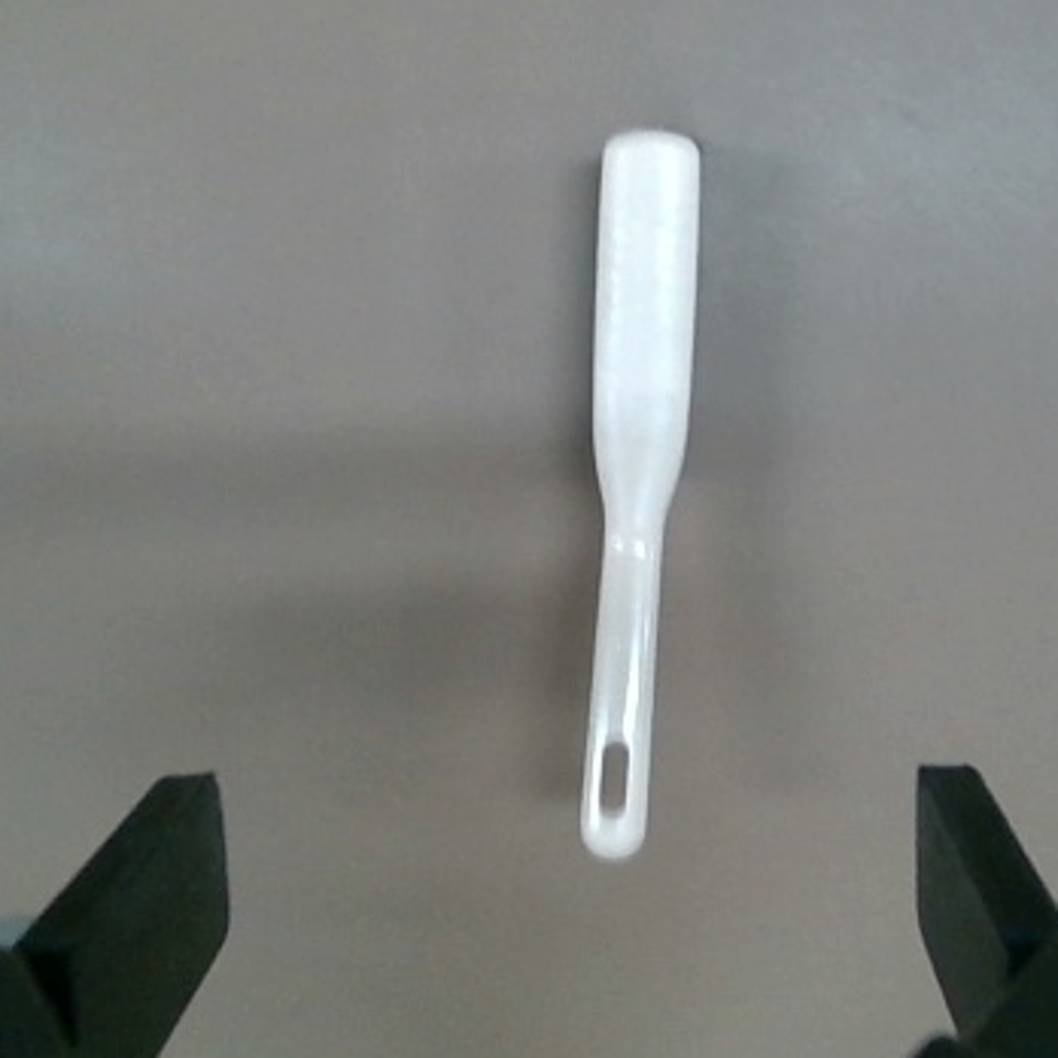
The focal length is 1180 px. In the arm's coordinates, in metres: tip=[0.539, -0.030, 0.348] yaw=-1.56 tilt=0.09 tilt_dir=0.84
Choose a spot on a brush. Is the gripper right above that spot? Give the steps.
Brush: at (636, 494)
Going straight down, the gripper lands at: (666, 467)
Error right in the picture ~ -0.012 m
Error up in the picture ~ -0.011 m
Picture right, in the arm's axes = (cos(yaw), sin(yaw)) = (cos(-1.56), sin(-1.56)) = (0.011, -1.000)
Picture up, in the arm's axes = (-sin(yaw), cos(yaw)) = (1.000, 0.011)
Move = error right * picture right + error up * picture up = -0.012 * (0.011, -1.000) + (-0.011) * (1.000, 0.011) = (-0.011, 0.012) m
Goal = tip + move = (0.539, -0.030) + (-0.011, 0.012) = (0.528, -0.018) m
Length of the move = sqrt((-0.011)**2 + 0.012**2) = 0.016 m
Lined up (within 0.02 m)? 0.016 < 0.02, so yes
